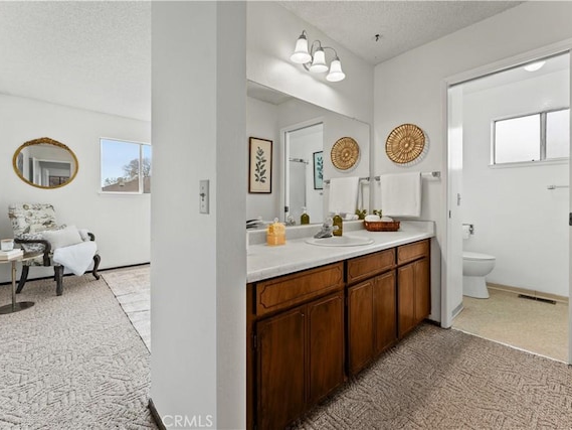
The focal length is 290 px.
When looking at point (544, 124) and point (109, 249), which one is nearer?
point (544, 124)

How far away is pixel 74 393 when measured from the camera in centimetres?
162

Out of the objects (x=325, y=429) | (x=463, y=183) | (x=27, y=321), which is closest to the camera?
(x=325, y=429)

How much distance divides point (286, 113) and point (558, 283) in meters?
3.50

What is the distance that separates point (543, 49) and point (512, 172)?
184cm

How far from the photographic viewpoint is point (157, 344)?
1.40 m

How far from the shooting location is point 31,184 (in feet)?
12.6

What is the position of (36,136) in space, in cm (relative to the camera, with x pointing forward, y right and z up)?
(385, -343, 108)

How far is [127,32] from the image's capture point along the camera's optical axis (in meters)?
2.36

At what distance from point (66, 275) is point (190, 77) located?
14.3 feet

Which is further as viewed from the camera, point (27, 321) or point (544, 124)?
point (544, 124)

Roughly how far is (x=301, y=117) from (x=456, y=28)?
60.0 inches

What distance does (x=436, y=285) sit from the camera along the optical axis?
2610mm

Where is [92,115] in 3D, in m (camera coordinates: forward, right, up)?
(4.30, -2.95, 1.52)

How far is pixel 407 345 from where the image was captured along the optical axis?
2226 millimetres

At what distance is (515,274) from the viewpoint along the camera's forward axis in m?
3.51

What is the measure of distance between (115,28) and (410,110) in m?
2.67

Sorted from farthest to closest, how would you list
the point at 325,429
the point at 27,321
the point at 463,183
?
the point at 463,183 → the point at 27,321 → the point at 325,429

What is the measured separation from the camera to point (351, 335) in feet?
5.41

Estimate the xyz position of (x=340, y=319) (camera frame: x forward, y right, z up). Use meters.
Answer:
(1.57, 0.29, -0.57)

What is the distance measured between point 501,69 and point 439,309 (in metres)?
2.01

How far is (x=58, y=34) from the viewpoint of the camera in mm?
2345
